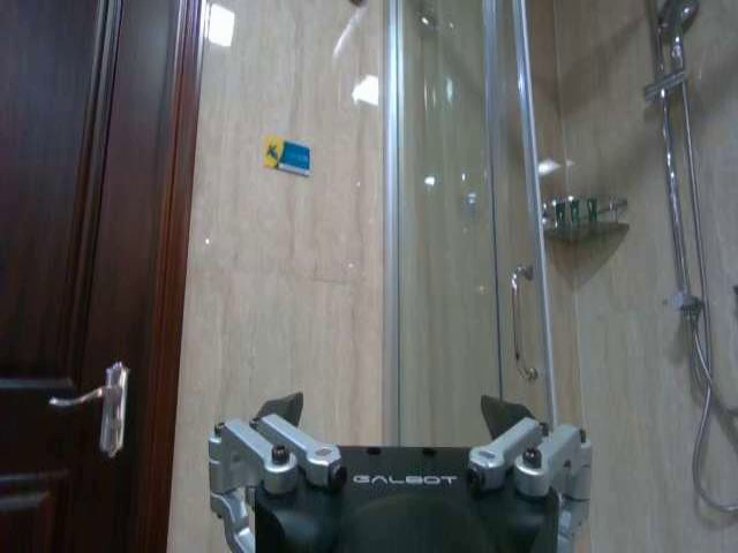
- Which is the far one, the surface at (142, 384) or the surface at (162, 29)?
- The surface at (162, 29)
- What's the z-distance of the surface at (637, 375) from the camera?
- Approximately 1278 mm
- Depth to the surface at (118, 512), please.
- Approximately 806 mm
- Distance between the surface at (142, 384) and the surface at (637, 42) please
- Approximately 1800 mm
- Quick one: the surface at (637, 42) or the surface at (537, 380), which is farther out from the camera?
- The surface at (637, 42)
